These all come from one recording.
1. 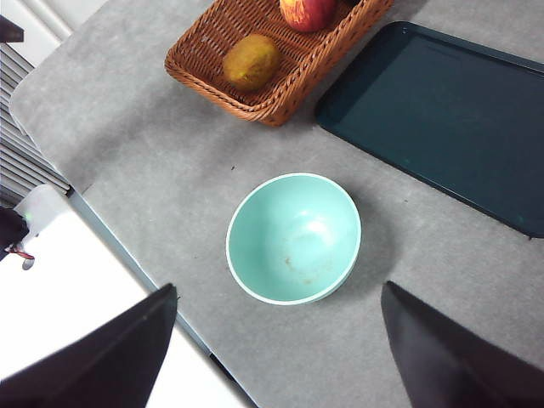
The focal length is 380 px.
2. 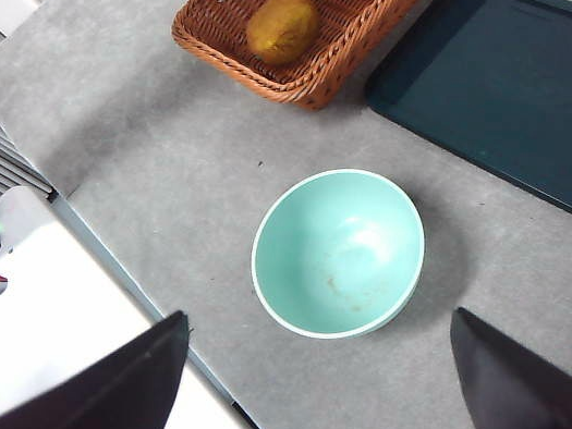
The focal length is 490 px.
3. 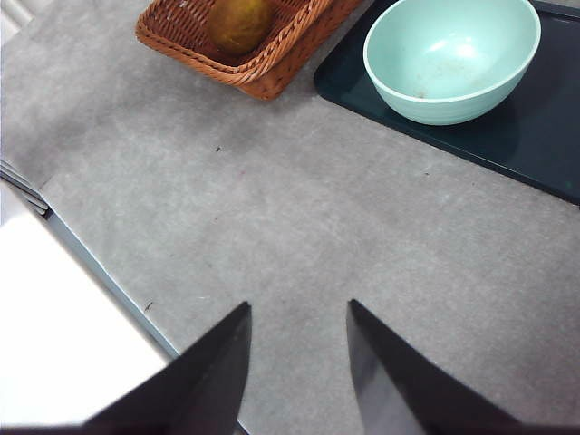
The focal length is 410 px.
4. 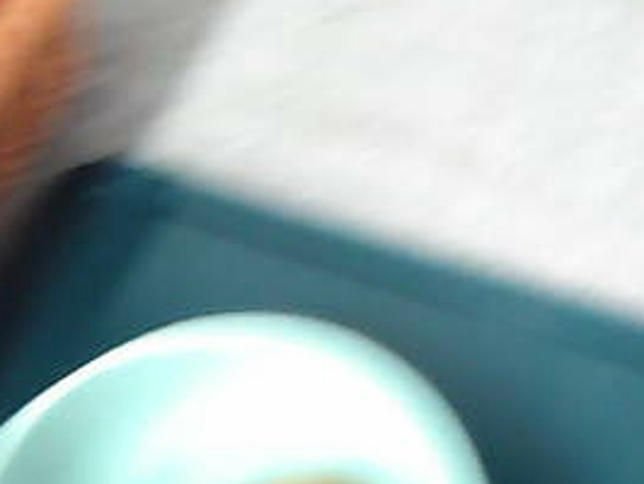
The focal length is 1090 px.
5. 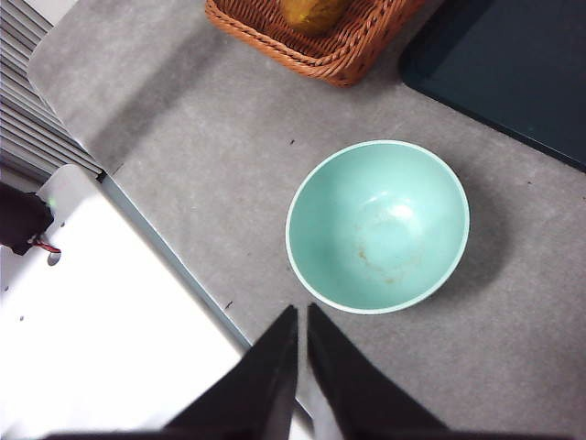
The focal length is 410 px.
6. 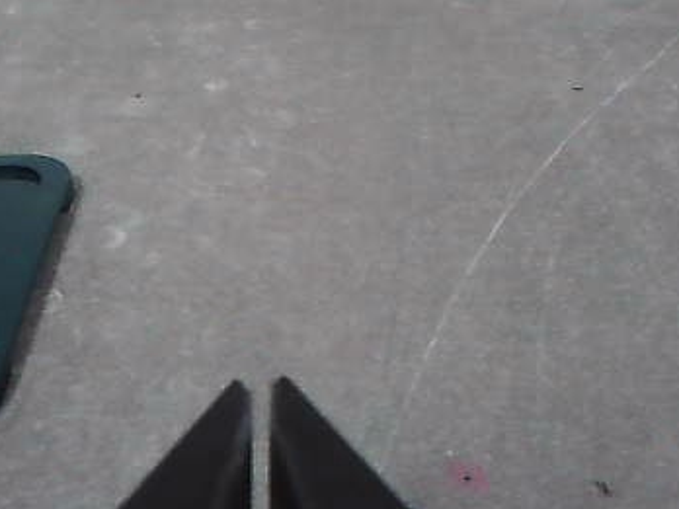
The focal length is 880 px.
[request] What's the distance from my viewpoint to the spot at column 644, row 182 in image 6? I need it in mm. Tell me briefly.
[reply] 384 millimetres from the camera.
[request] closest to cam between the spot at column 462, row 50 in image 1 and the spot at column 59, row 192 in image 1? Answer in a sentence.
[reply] It's the spot at column 462, row 50 in image 1.
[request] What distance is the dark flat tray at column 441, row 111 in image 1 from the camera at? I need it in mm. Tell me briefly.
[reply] Approximately 388 millimetres.
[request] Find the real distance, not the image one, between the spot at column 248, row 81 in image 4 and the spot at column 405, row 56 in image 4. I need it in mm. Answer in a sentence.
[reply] I'd say 53 millimetres.
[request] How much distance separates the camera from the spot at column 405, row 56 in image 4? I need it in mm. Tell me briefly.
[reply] 361 millimetres from the camera.
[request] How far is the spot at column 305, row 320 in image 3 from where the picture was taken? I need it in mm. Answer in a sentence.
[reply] The camera is 294 millimetres from the spot at column 305, row 320 in image 3.
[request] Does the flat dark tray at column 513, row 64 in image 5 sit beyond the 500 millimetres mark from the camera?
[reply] No.
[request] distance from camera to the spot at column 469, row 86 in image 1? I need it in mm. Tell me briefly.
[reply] About 390 millimetres from the camera.
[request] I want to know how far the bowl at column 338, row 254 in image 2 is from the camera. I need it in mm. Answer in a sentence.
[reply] It's roughly 382 millimetres from the lens.
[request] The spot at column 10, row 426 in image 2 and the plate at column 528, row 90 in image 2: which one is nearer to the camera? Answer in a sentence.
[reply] That would be the spot at column 10, row 426 in image 2.
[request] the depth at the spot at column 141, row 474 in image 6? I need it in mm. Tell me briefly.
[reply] 254 millimetres, roughly.
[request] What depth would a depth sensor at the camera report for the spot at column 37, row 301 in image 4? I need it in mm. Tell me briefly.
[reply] Maybe 340 millimetres.
